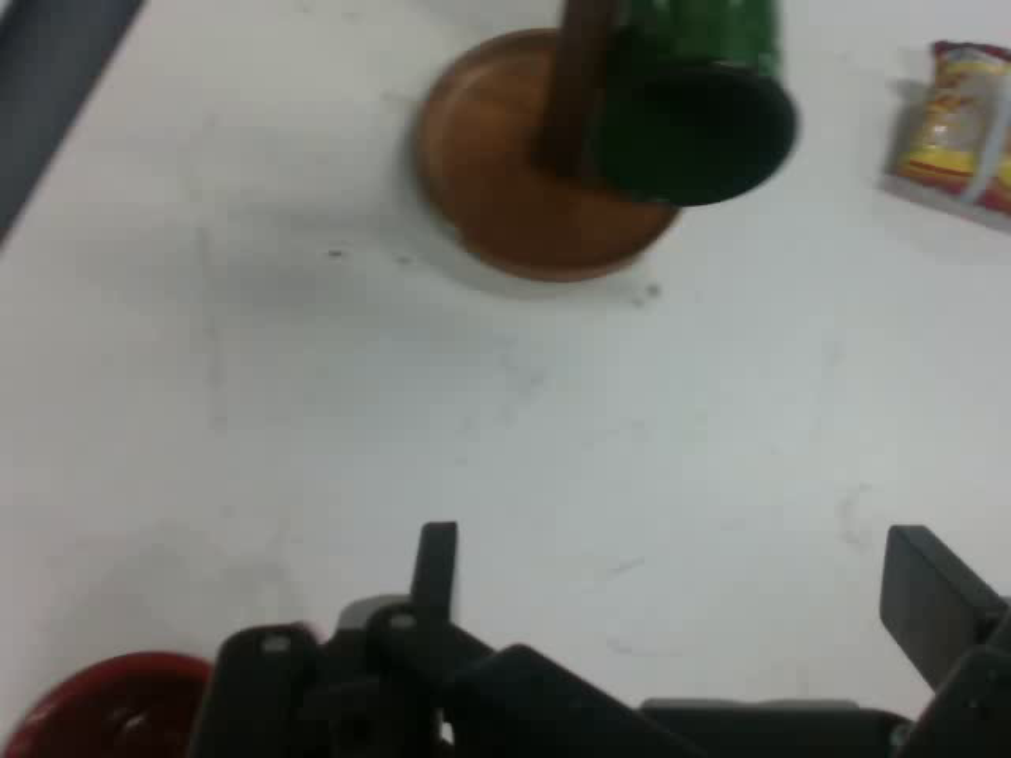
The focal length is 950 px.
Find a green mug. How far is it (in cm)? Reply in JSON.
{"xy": [697, 119], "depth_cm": 44.5}
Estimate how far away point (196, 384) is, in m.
0.468
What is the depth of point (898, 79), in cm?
55.8
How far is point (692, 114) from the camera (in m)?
0.445
